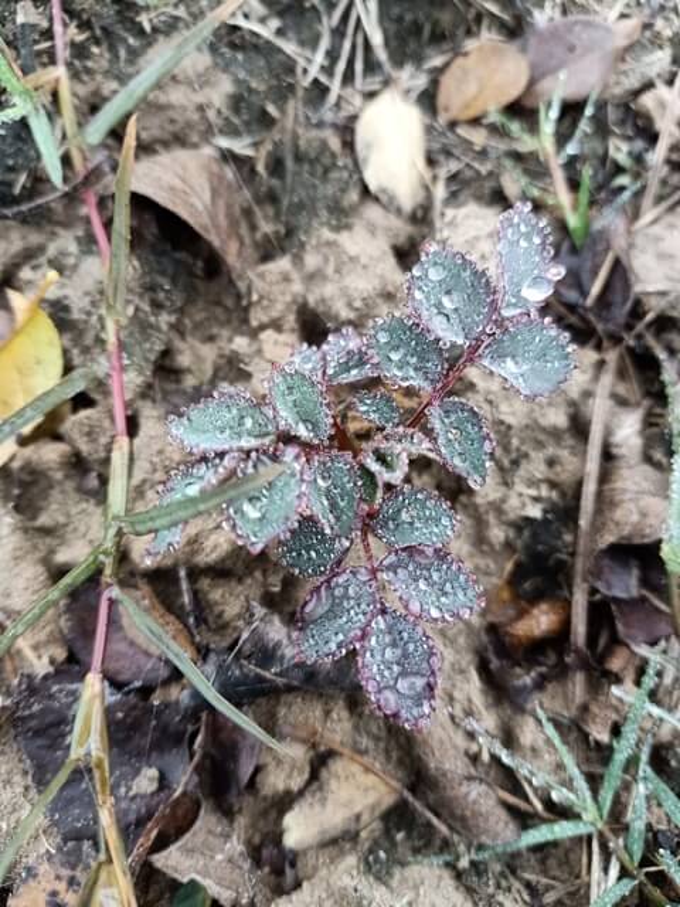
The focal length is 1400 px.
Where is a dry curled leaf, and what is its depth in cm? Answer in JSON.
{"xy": [199, 200], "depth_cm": 33.1}
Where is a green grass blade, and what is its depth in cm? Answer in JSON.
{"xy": [121, 230], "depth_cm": 27.5}
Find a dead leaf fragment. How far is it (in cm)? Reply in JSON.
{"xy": [393, 150], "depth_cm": 35.6}
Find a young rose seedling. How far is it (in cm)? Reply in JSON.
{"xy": [376, 468], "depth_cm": 27.5}
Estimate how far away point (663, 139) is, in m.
0.36
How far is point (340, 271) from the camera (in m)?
0.34
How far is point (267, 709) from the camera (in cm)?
29.9
